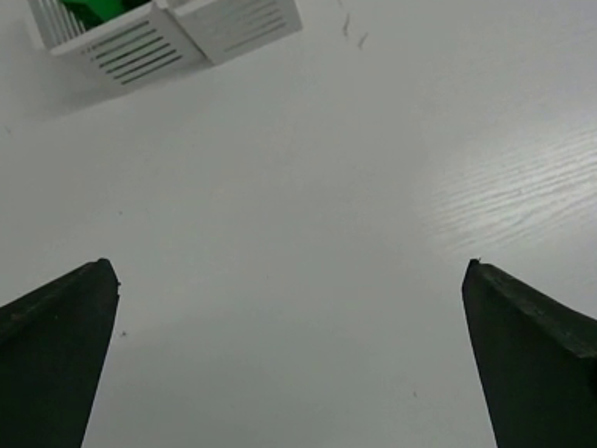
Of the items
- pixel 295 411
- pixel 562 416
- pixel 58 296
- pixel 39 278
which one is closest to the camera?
pixel 562 416

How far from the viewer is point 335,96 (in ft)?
1.482

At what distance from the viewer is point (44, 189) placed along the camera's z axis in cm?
47.5

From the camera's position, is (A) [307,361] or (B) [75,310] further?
(A) [307,361]

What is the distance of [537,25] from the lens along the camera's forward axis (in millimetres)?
436

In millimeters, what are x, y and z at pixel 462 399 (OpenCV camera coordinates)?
(115, 122, 425)

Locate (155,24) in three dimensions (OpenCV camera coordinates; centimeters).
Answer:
(-9.1, -12.8, 38.7)

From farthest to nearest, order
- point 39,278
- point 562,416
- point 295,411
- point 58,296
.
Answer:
point 39,278, point 295,411, point 58,296, point 562,416

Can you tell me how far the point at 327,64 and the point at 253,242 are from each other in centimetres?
14.5

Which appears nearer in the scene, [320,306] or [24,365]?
[24,365]

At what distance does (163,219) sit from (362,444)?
0.714ft

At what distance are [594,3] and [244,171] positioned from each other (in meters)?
0.287

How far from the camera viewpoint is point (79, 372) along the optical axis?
13.0cm

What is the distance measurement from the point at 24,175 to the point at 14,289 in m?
0.088

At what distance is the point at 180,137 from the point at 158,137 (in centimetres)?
1.7

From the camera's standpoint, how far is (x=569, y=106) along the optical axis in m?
0.429

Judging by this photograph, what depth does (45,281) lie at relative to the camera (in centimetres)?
47.0

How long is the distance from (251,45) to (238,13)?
59 millimetres

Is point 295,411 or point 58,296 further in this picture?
point 295,411

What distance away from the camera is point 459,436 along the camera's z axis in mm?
423

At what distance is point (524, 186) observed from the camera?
42.9cm

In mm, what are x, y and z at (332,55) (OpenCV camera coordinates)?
(26, -128, 454)

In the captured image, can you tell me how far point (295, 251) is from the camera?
0.447 m
